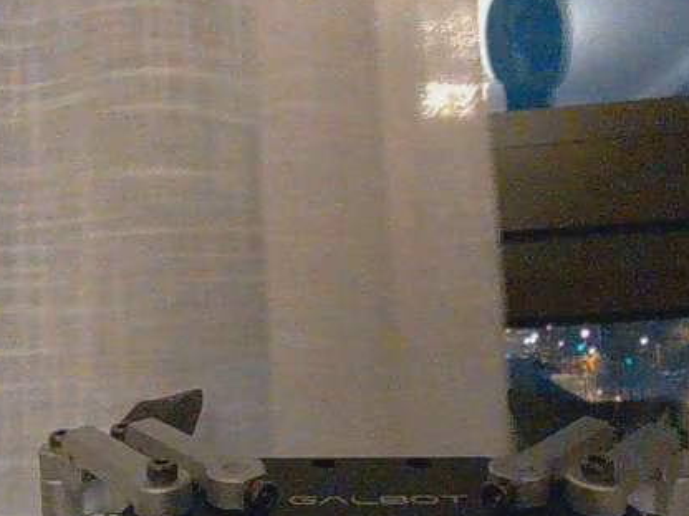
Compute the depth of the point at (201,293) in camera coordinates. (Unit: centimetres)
around 23.4cm
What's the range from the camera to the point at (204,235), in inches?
around 9.3in
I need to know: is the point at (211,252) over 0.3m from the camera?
no
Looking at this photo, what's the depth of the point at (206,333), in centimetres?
around 23.2cm
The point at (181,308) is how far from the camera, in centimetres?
around 23.3cm
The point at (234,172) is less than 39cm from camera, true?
yes
